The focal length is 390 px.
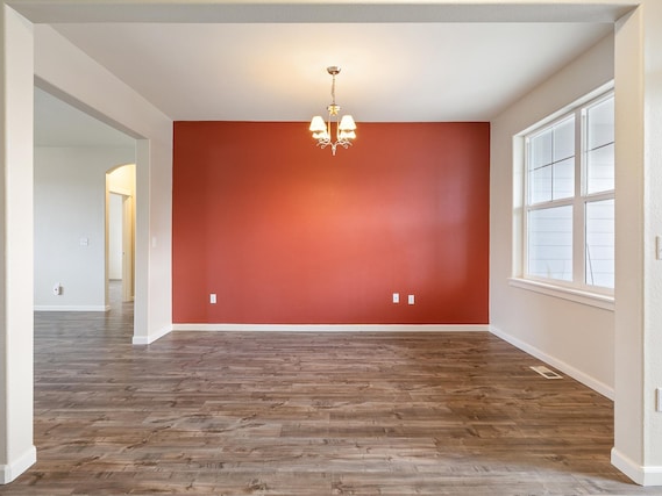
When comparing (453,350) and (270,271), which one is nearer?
(453,350)

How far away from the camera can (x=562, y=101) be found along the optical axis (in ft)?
11.8

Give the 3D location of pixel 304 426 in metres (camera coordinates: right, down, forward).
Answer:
(-0.18, 1.19, 2.58)

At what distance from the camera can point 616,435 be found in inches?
86.0

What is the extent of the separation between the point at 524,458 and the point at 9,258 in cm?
300

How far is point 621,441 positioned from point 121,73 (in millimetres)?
4721

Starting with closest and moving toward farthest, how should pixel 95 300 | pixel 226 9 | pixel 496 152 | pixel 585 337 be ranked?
1. pixel 226 9
2. pixel 585 337
3. pixel 496 152
4. pixel 95 300

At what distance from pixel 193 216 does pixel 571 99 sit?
444cm

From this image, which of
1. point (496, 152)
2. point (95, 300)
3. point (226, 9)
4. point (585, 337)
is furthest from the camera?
point (95, 300)

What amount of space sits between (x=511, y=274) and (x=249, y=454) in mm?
3685

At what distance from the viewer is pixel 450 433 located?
8.18ft

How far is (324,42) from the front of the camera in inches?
119

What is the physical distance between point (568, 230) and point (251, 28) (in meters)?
3.34

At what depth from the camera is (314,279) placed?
5.25 metres

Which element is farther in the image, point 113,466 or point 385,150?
point 385,150

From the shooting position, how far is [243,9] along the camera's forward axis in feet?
6.61

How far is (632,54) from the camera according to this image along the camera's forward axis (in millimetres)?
2021

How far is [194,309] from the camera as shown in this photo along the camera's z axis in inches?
207

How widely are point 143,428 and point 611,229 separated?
382 centimetres

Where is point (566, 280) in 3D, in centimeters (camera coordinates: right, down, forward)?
(229, 32, 382)

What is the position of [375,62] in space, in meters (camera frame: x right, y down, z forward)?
(0.38, -1.61, 3.37)

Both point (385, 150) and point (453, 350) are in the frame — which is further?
point (385, 150)

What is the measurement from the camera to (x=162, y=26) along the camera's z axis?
9.18ft
